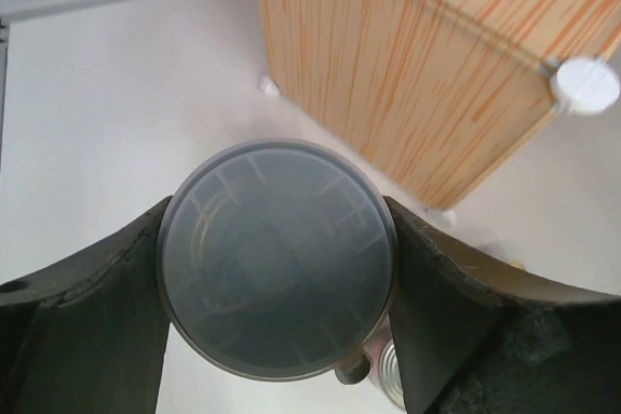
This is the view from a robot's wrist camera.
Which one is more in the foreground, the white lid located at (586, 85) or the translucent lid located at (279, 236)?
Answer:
translucent lid
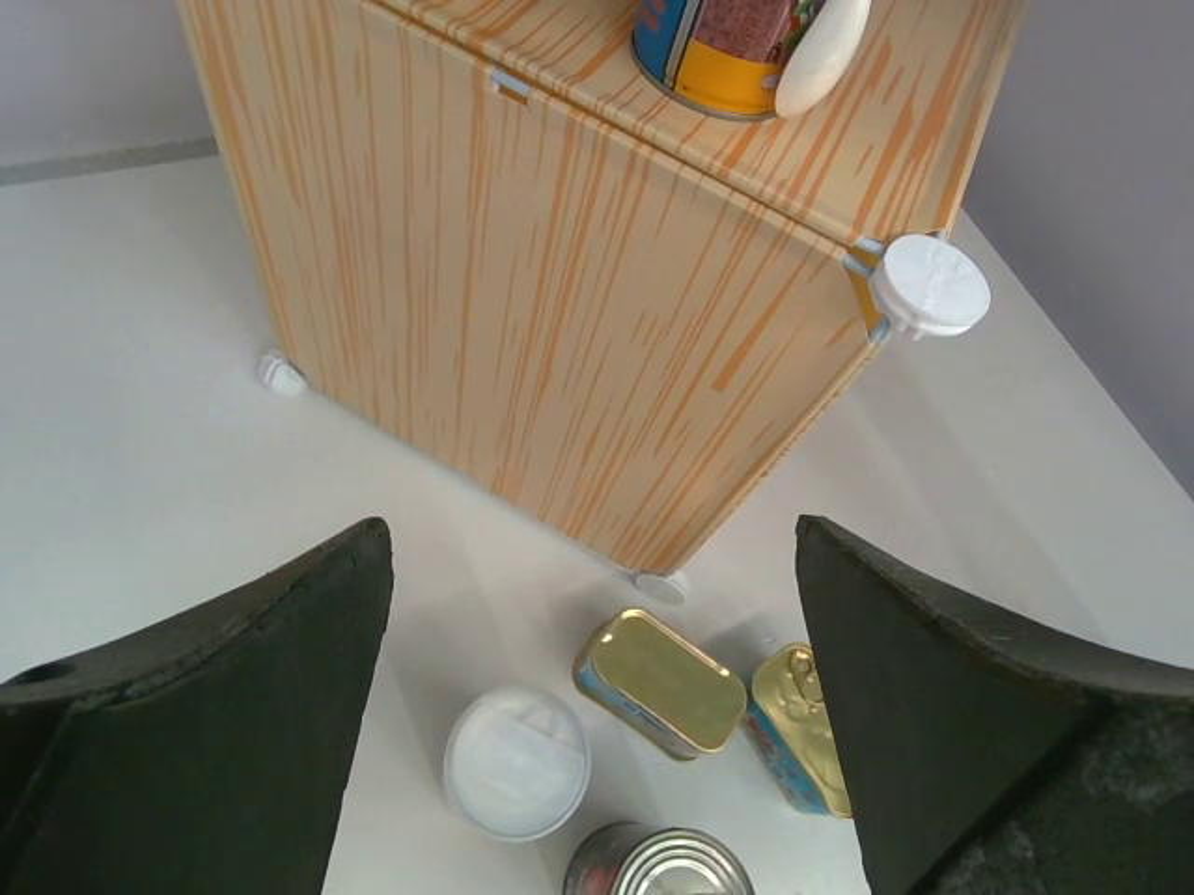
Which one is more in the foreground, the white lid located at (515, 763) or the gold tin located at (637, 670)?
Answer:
white lid
